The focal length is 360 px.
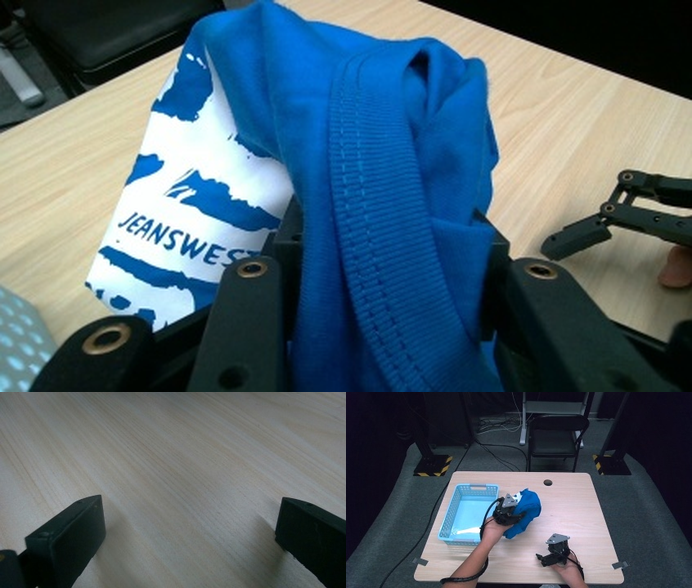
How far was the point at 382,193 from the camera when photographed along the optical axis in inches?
2.63

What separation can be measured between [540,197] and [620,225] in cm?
6.6

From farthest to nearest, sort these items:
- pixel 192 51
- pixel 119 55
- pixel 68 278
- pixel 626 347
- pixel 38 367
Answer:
pixel 119 55, pixel 68 278, pixel 38 367, pixel 192 51, pixel 626 347

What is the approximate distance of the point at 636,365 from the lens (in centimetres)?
4.8

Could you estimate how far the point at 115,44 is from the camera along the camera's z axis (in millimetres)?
833

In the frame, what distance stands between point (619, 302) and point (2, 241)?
43.5 centimetres

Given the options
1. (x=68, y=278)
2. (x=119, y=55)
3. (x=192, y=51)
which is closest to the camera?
(x=192, y=51)

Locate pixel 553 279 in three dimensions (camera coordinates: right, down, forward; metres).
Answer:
(0.040, 0.016, 0.069)

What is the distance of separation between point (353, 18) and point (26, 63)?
6.081ft

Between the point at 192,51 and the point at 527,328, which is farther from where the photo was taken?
the point at 192,51

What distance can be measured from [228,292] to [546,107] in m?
0.37

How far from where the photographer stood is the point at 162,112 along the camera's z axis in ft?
0.42

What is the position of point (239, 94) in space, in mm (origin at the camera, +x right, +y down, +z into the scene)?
(-28, -26, 92)

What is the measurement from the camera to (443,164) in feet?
0.25

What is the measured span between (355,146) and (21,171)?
36.6 centimetres

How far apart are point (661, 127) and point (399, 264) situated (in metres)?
0.39

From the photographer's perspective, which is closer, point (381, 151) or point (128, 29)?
point (381, 151)

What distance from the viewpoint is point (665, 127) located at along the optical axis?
32.7 centimetres

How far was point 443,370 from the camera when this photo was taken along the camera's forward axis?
64 millimetres

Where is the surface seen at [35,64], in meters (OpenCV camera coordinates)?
(-1.373, -0.580, 1.565)

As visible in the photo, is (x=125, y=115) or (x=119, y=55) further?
(x=119, y=55)

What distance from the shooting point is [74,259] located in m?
0.25

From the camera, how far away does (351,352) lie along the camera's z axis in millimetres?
69
